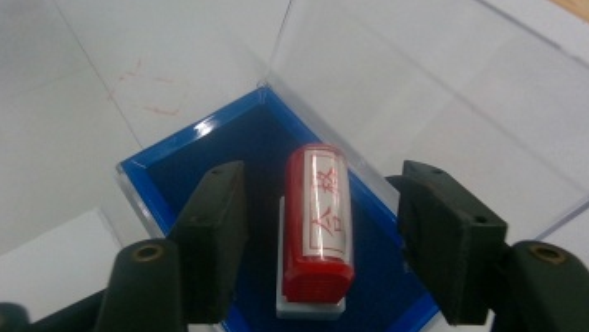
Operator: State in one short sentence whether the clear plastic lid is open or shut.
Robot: The clear plastic lid is open.
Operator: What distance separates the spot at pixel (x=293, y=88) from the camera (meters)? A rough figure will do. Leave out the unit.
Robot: 0.21
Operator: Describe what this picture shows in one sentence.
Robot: A black two-fingered gripper is positioned around a small red object with a white label bearing Chinese characters, which sits in a blue-lined box on a white surface.
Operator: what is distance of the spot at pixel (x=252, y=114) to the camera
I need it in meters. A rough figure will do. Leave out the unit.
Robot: 0.18
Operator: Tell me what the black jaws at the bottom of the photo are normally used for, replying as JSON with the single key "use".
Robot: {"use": "grasping and holding objects"}
